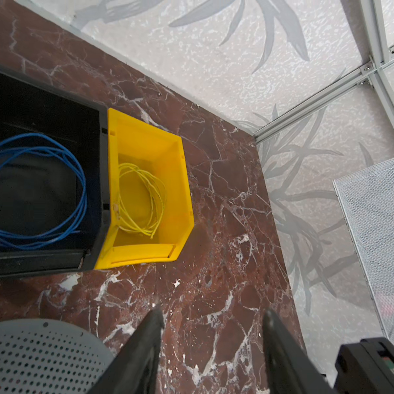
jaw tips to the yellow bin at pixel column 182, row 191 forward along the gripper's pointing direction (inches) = 9.6
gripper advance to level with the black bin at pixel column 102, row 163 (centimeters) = 17.8
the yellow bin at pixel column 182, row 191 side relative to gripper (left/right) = left
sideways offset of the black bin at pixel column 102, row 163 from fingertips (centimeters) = 12.0 left
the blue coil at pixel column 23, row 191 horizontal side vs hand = left
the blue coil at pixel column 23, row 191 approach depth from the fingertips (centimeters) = 16.8
